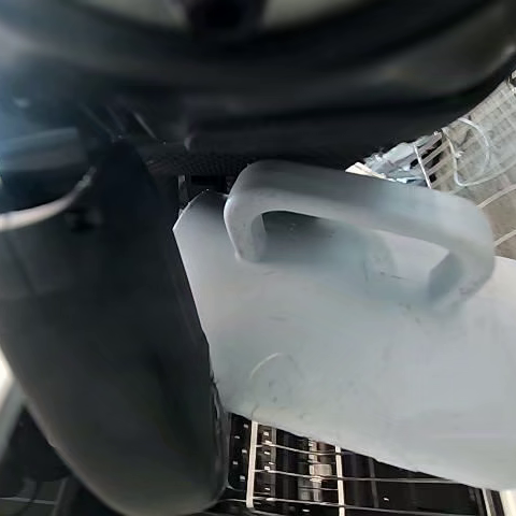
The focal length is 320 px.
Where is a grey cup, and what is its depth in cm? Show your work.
Location: (366, 366)
Edge pixels: (342, 448), (412, 185)
Size in the image = sqrt((412 - 342)^2 + (448 - 185)^2) = 272 px
Real size ≈ 6.6 cm
Distance from the camera = focal length * real size / size in the image = 320 * 6.6 / 272 = 7.8 cm
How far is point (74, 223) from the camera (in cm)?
5.0
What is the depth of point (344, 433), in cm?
8.1
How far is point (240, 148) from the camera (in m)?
0.067
